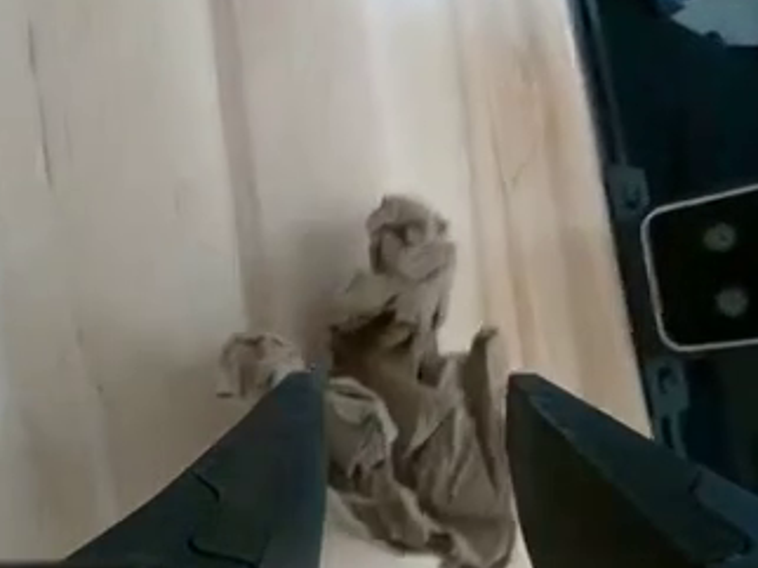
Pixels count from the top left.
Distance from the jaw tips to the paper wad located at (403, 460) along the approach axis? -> I'd say 0.015 m.
